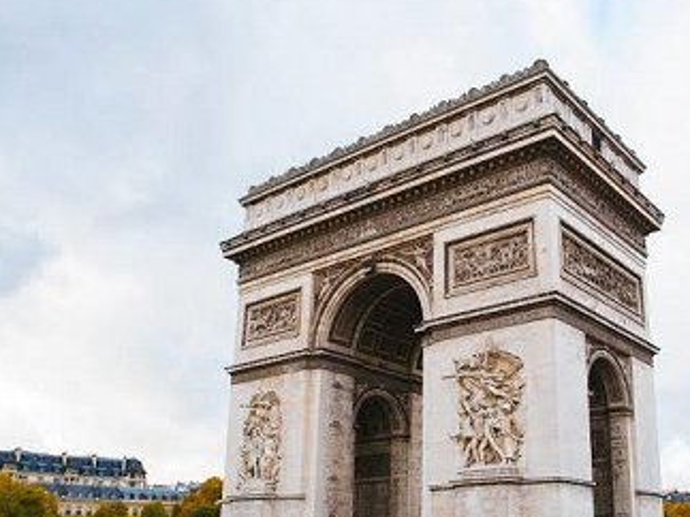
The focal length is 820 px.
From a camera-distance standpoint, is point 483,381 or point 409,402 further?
point 409,402

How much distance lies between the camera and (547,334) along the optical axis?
21.9 meters

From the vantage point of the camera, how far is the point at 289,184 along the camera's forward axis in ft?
107

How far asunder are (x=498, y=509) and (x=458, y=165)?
10.4m

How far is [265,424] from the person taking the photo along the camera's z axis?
29.3 meters

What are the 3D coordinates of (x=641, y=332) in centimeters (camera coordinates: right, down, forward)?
(1003, 248, 2671)

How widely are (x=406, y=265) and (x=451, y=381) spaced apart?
15.2 feet

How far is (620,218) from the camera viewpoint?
27.1 m

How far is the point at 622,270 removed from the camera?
26403mm

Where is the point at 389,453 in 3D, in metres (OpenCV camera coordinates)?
(1.77, 7.31, 30.71)

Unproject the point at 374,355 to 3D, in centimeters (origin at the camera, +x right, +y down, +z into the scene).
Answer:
(121, 363, 3071)

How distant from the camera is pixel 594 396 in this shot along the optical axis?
83.5ft

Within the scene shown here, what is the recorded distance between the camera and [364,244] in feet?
93.7

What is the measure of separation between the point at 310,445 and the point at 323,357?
2.98 meters

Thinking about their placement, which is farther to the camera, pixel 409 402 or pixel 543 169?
pixel 409 402

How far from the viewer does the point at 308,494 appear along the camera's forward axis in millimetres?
27134

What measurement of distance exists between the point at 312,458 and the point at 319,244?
25.3 feet

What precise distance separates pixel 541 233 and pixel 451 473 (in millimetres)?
7233

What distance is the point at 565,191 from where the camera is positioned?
2402cm

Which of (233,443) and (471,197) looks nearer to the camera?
(471,197)

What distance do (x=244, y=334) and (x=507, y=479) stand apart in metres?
13.7
